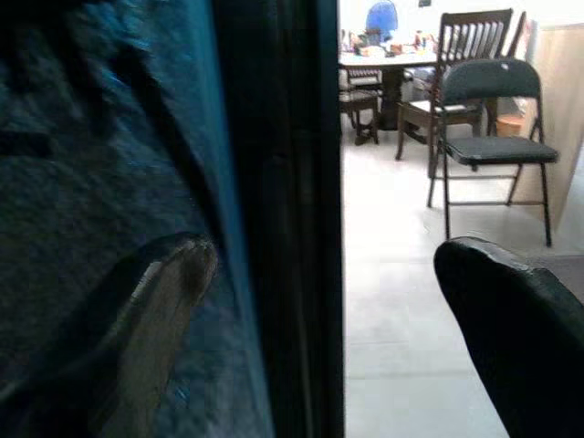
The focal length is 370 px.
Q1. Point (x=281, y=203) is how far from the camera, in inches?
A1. 8.3 inches

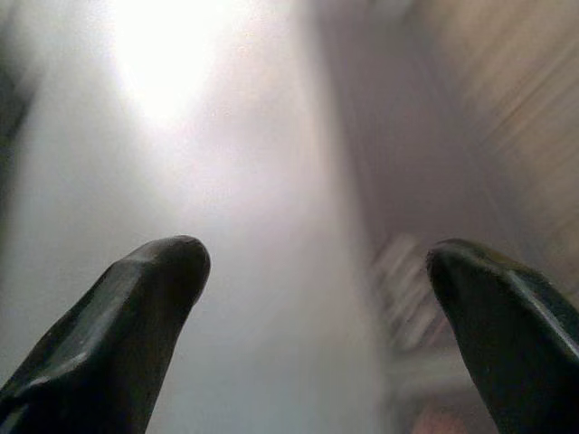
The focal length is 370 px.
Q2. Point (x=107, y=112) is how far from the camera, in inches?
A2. 33.7 inches

